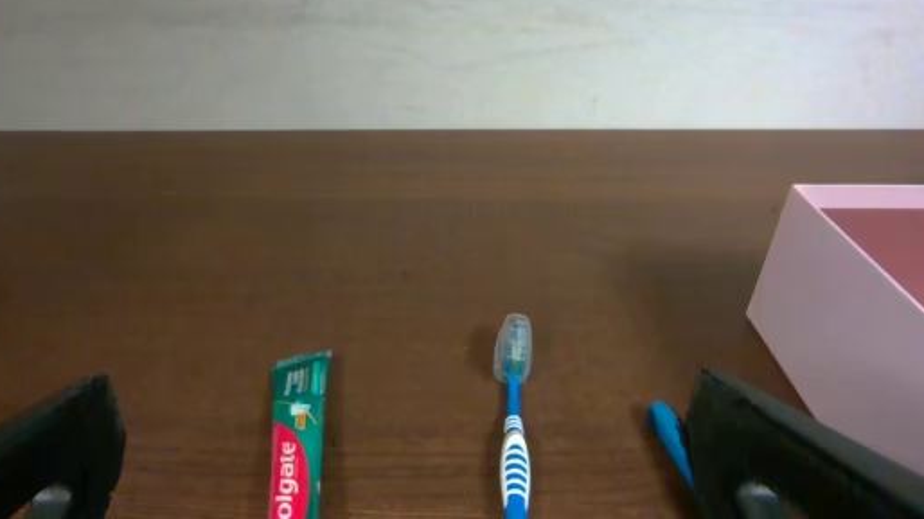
Operator: Tell me which way, left or right, the TCP should go for the toothpaste tube at pixel x=295, y=372.
Robot: I'd say left.
Operator: How far is the blue toothbrush at pixel x=516, y=338 from my fingertips in centimetres?
Robot: Roughly 23.8 cm.
Operator: Looking down the gripper's axis, how far ahead of the tips is the toothpaste tube at pixel x=295, y=372 in centimetres?
Robot: 17.0 cm more.
